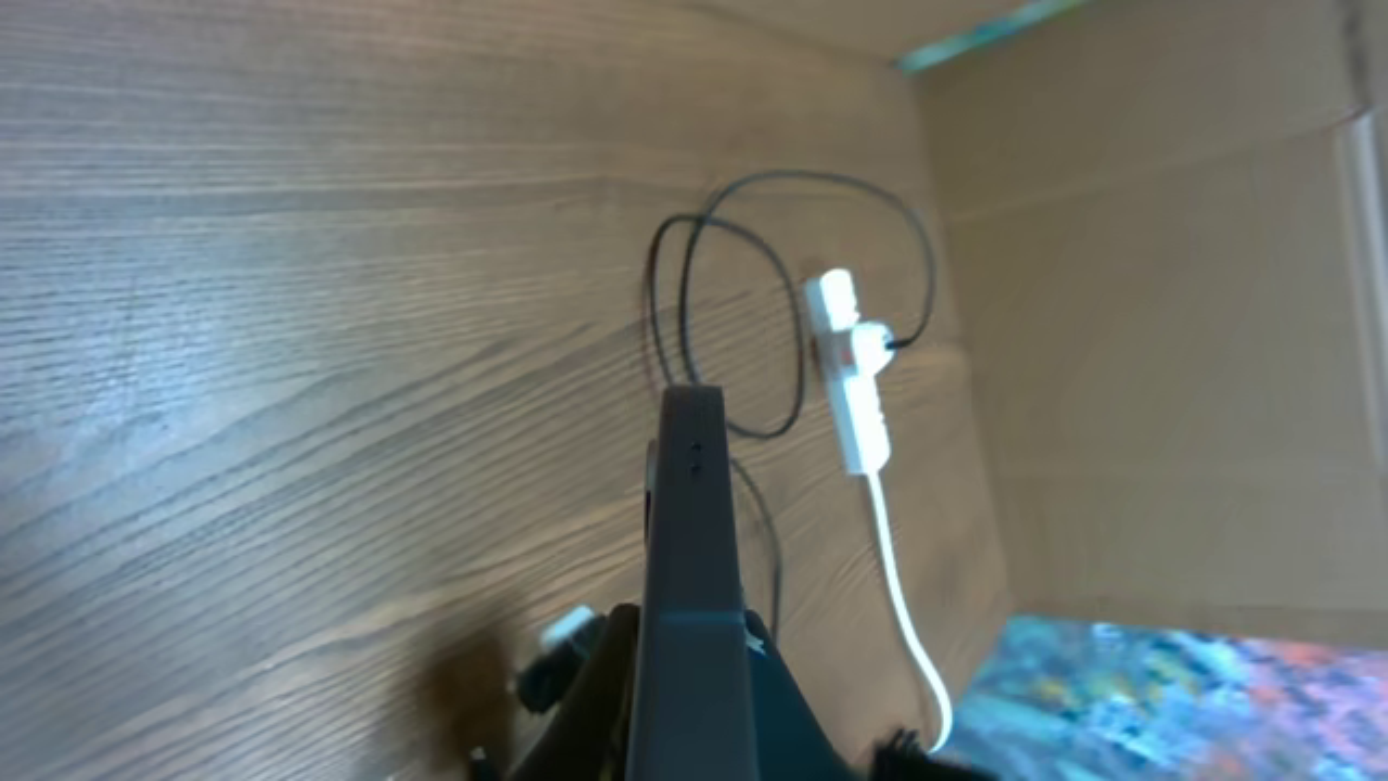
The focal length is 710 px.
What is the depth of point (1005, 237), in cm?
95.8
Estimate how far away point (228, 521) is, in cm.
31.5
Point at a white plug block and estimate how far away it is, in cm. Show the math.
Location: (855, 356)
Endpoints: (837, 269), (882, 465)
Apparent span = sqrt((882 - 837)**2 + (465 - 269)**2) = 201 px
Actual span ~ 20.7 cm
Depth = focal length * actual span / apparent span = 710 * 20.7 / 201 = 73.1 cm
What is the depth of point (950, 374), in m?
0.971
